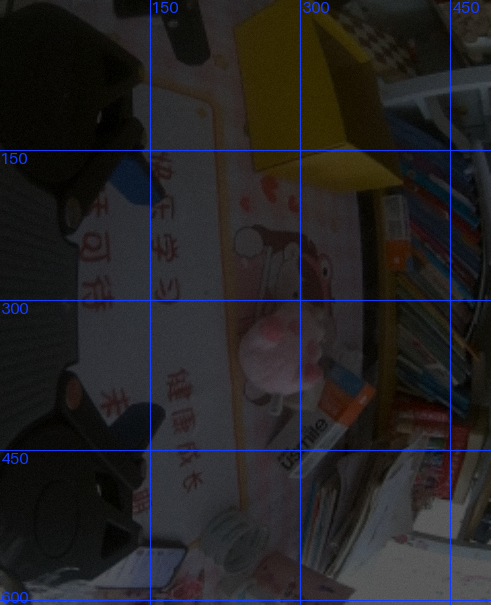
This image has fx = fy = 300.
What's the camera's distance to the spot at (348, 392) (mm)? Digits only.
330
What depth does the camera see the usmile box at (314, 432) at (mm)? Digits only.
332
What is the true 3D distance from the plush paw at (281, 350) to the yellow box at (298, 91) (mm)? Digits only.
268
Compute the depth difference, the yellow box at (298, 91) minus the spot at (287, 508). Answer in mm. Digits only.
-148
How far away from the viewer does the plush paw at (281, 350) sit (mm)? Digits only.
281
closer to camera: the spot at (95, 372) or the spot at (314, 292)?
spot at (95, 372)
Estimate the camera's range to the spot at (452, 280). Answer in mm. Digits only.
498
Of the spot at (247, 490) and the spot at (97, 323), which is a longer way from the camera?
spot at (247, 490)
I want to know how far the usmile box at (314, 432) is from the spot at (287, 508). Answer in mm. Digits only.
198
